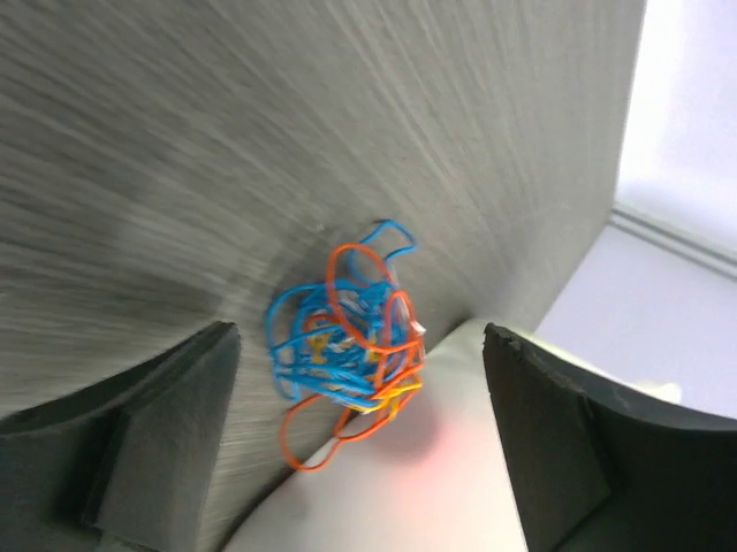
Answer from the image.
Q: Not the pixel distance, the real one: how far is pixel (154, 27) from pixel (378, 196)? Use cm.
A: Roughly 10.9 cm in a straight line.
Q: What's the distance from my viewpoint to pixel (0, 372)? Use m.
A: Depth: 0.109 m.
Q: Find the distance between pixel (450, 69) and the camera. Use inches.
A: Close to 7.3 in.
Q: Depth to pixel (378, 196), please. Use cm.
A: Around 19.1 cm.
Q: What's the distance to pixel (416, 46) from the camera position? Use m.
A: Depth: 0.162 m.
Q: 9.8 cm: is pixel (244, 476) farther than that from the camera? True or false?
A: true
